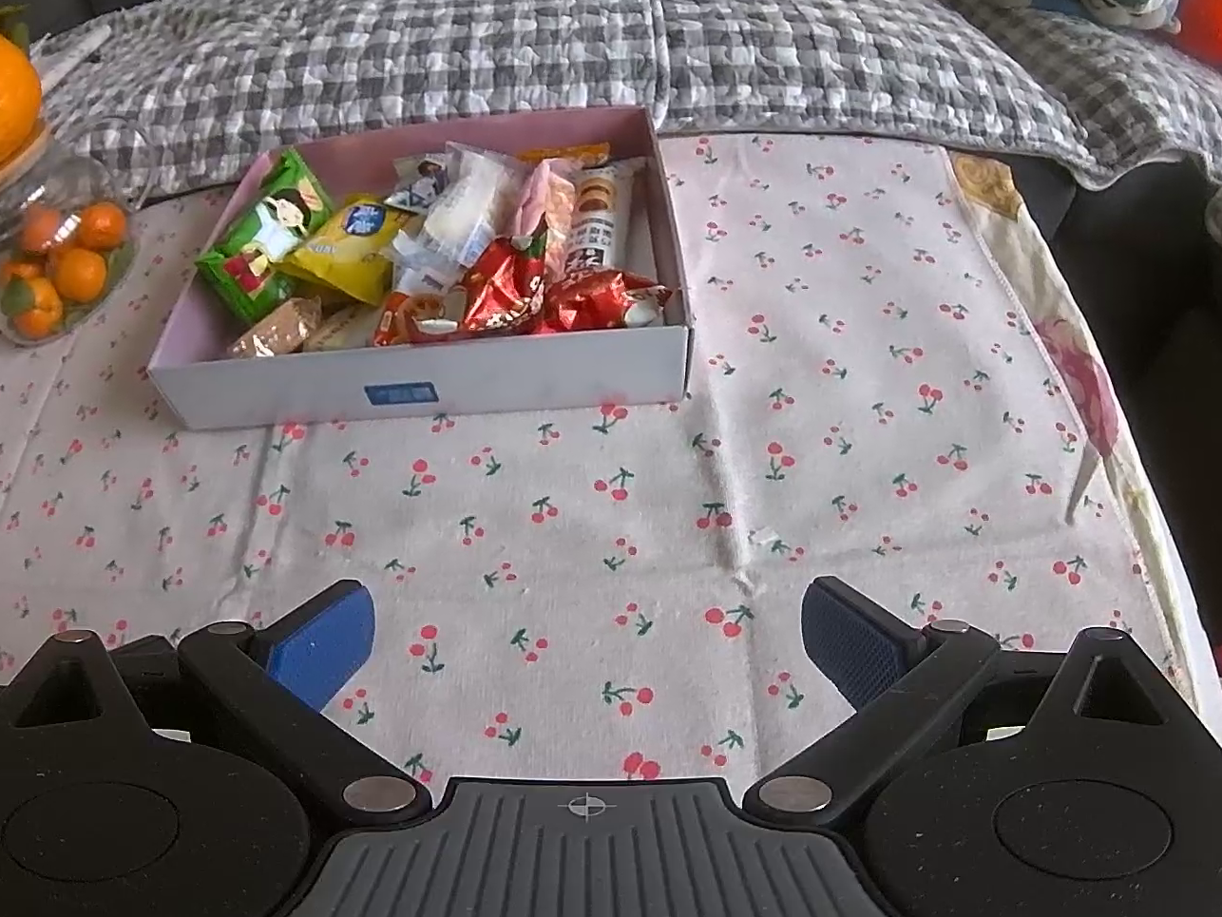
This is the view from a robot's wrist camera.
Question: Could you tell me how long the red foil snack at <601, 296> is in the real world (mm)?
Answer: Probably 52 millimeters.

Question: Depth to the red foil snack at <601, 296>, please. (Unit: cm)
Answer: Somewhere near 29.3 centimeters.

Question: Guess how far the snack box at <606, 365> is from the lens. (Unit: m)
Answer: Estimated at 0.297 meters.

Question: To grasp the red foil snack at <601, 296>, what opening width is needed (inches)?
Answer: Probably around 1.0 inches.

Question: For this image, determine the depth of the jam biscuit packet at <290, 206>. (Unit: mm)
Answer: That's 359 millimeters.

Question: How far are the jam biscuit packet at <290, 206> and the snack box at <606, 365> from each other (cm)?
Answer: Looks like 20.8 centimeters.

